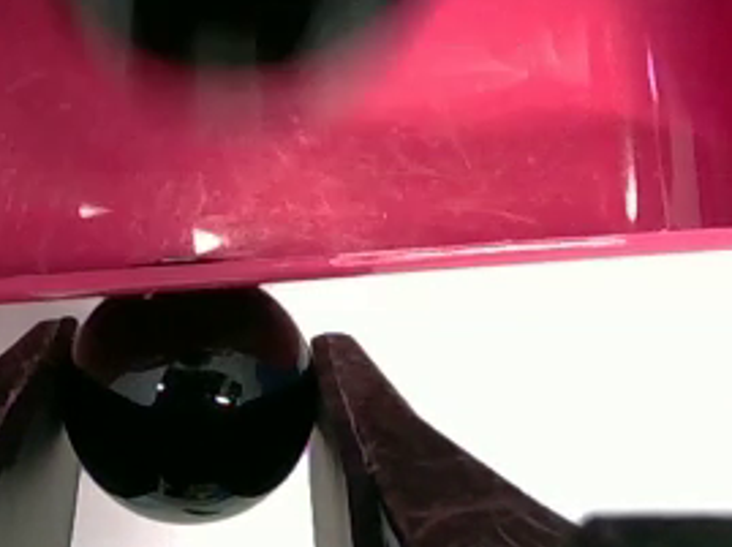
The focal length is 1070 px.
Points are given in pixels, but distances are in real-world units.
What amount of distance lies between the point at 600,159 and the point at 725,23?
0.082 feet

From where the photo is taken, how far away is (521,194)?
159 mm

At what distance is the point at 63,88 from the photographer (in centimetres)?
15.5

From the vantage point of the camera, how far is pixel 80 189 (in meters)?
0.156

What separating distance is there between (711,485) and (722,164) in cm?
11.0

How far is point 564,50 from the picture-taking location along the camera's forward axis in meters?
0.157

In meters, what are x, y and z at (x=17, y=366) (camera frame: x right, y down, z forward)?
(-0.040, 0.011, 0.121)

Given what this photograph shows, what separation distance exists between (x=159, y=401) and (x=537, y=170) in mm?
68

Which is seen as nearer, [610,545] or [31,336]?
[610,545]

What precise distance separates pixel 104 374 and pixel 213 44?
0.051 meters

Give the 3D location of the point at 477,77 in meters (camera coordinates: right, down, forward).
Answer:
(0.016, -0.028, 0.156)

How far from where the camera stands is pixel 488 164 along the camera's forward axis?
160mm

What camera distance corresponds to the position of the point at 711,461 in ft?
0.815

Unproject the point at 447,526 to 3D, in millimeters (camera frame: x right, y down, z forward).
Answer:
(6, 19, 82)

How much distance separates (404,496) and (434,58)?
82mm

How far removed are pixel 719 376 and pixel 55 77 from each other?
0.540 feet

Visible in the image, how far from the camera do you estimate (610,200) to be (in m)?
0.161

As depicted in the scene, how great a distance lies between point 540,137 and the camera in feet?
0.522

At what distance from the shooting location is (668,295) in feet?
0.810
